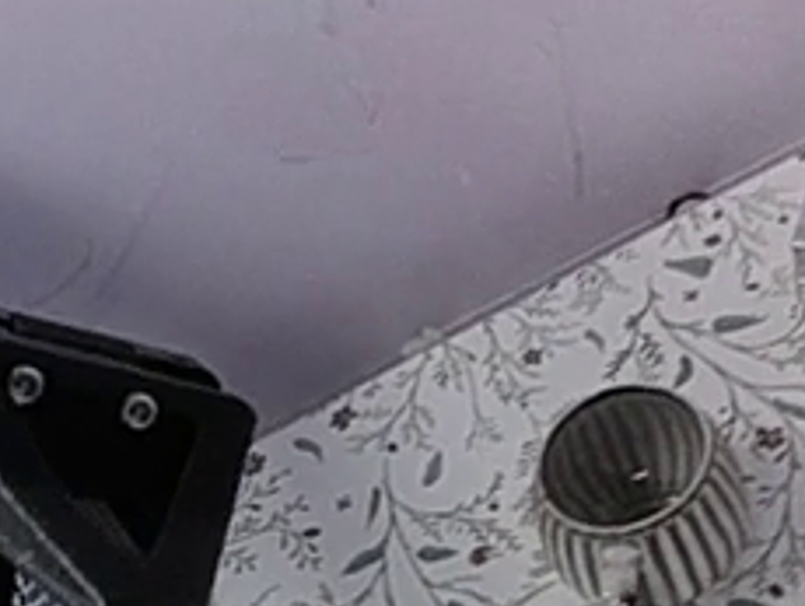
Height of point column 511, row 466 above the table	0 millimetres.
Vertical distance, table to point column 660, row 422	66 millimetres.
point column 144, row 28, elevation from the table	248 millimetres.
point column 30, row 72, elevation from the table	260 millimetres.
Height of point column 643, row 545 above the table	69 millimetres.
